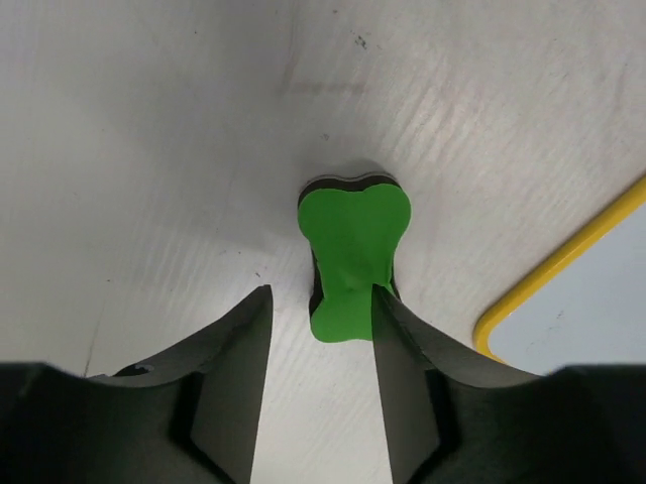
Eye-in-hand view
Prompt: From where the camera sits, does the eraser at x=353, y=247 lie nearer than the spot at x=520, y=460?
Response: no

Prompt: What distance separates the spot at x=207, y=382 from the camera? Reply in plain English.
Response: Depth: 7.4 cm.

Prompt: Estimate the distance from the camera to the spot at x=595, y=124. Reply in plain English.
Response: Close to 13.7 cm.

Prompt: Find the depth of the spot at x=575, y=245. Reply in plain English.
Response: It's about 15.8 cm away.

